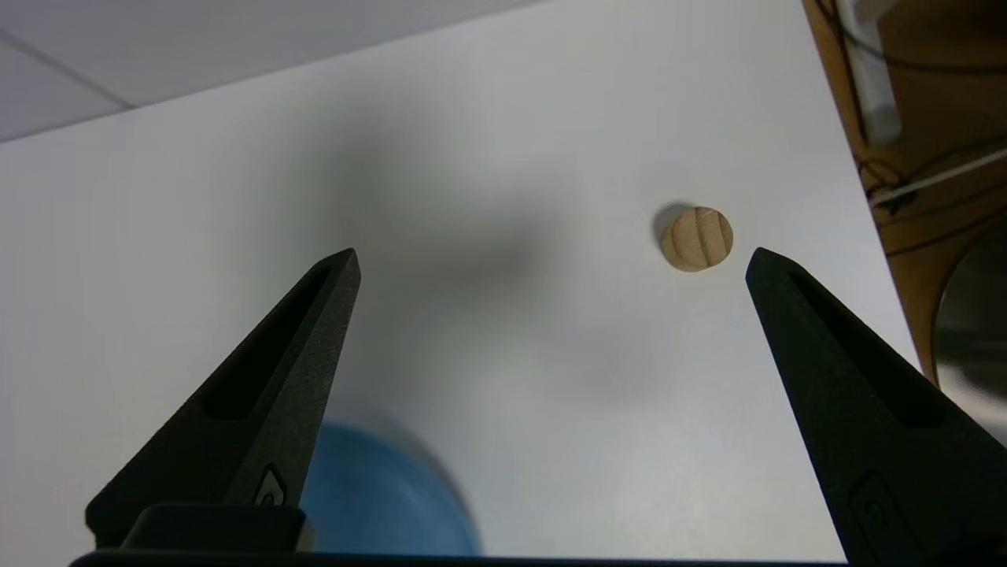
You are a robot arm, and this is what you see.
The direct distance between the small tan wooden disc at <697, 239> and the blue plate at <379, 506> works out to 9 in.
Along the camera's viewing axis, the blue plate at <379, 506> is 11 in out.
